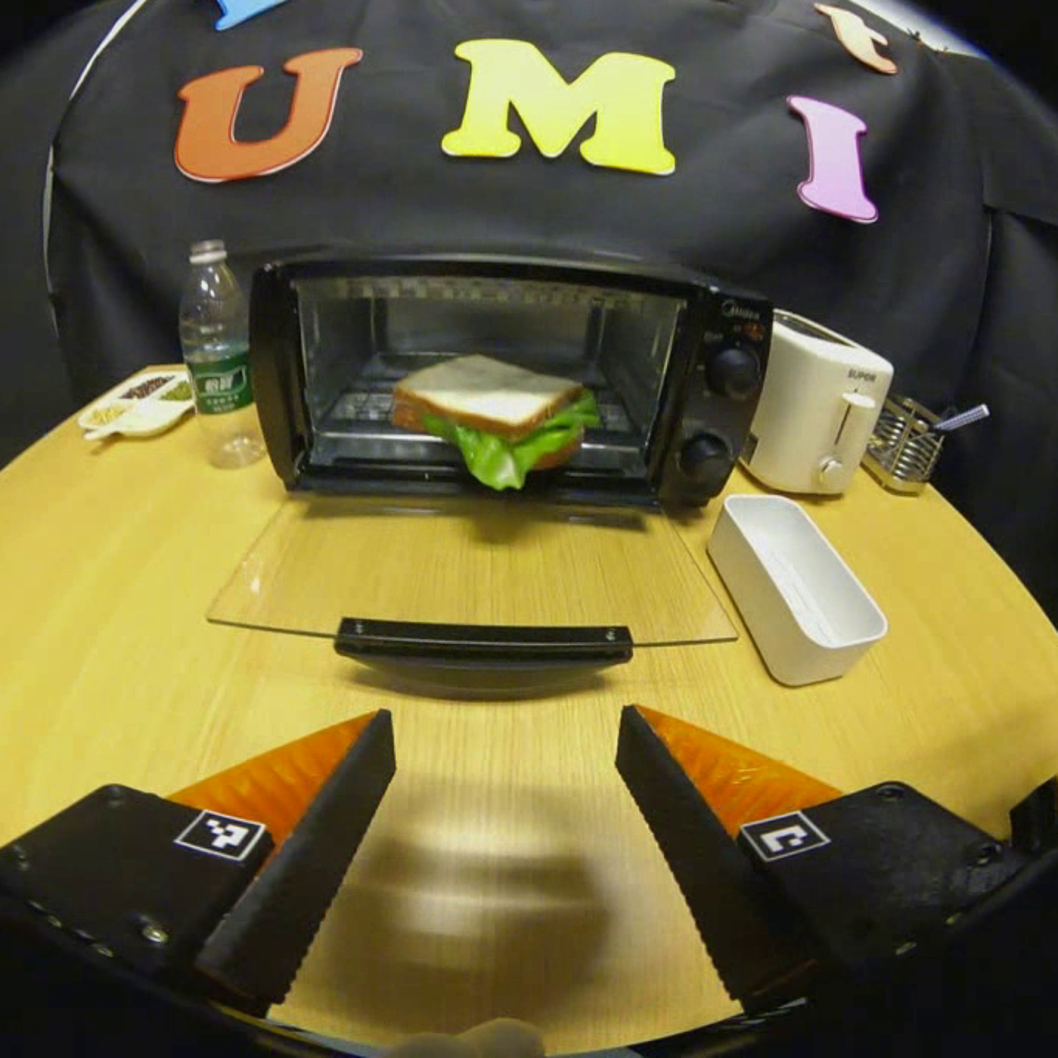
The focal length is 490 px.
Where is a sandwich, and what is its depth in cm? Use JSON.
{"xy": [509, 411], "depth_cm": 31.5}
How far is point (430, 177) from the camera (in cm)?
51.3
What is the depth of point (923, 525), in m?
0.38
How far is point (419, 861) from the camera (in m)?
0.15
